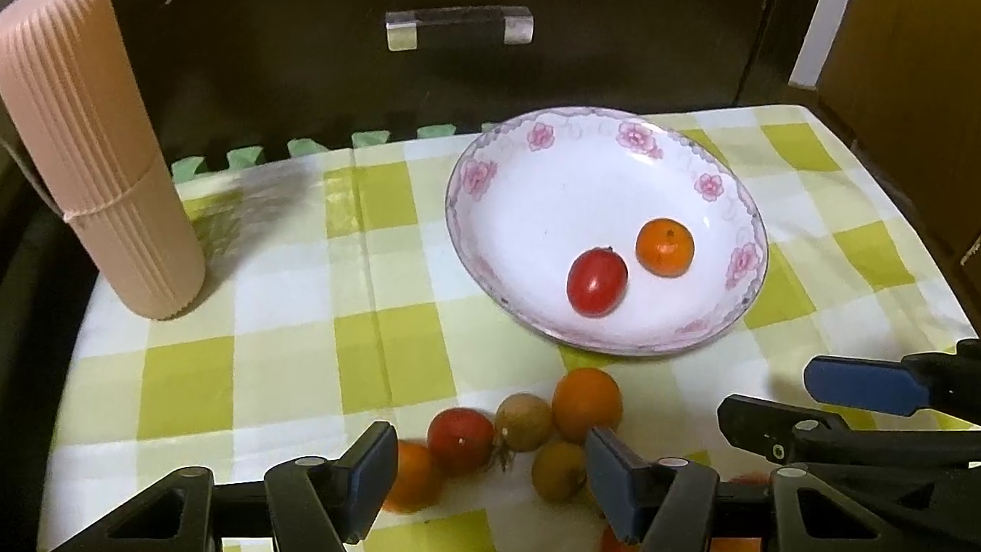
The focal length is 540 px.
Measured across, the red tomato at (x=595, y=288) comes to 1.1 inches.
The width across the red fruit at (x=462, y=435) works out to 1.1 inches.
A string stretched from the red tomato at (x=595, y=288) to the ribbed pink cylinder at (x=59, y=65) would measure 10.0 inches.
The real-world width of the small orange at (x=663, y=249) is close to 1.3 inches.
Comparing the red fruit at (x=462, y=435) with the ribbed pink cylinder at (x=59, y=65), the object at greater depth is the red fruit.
